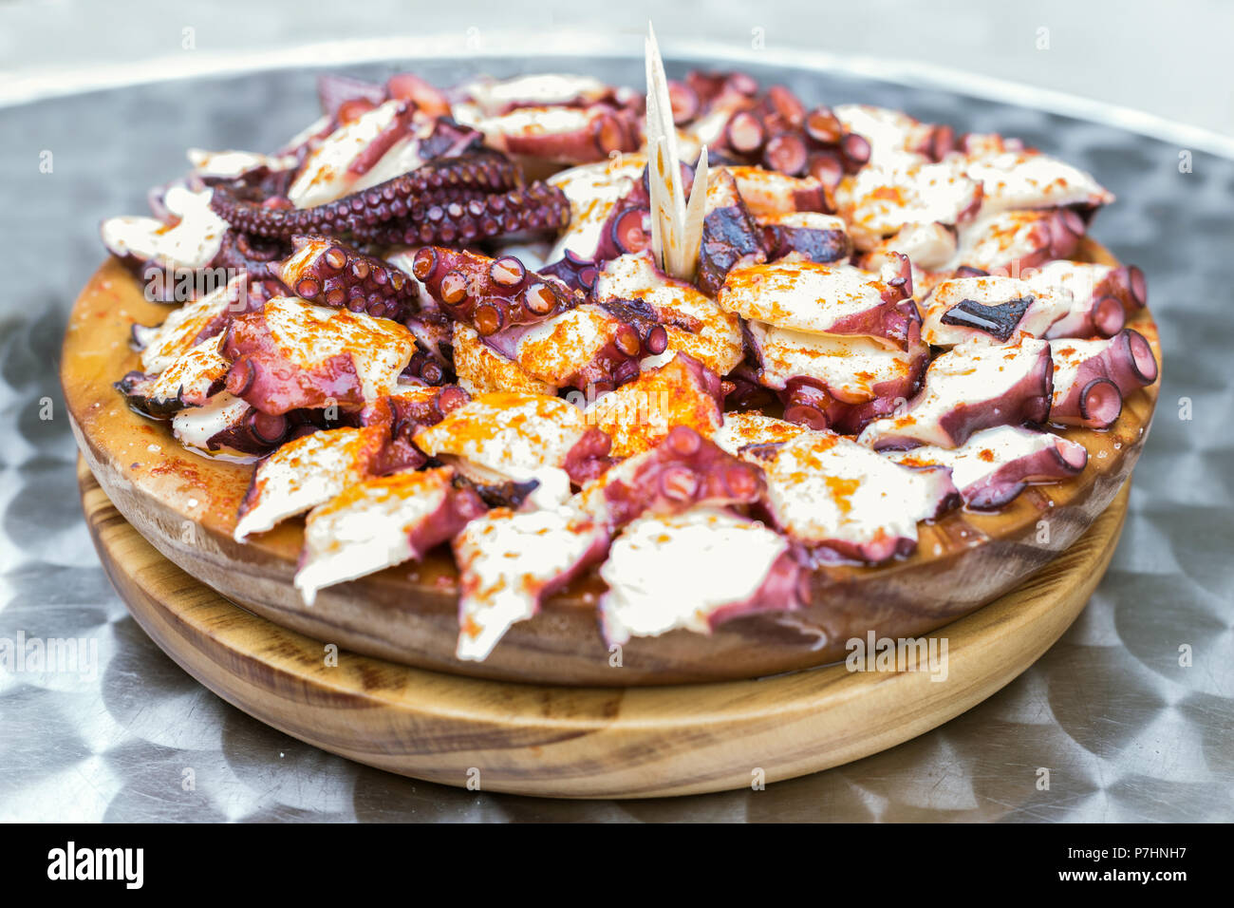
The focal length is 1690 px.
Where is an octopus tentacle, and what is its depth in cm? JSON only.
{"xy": [365, 200], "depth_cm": 33.3}
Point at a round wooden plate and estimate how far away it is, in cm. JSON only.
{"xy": [564, 620], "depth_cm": 27.6}
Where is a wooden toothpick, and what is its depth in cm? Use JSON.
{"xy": [667, 178], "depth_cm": 32.8}
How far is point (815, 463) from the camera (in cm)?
28.8
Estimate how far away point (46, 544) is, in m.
0.364
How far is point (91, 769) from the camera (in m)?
0.308
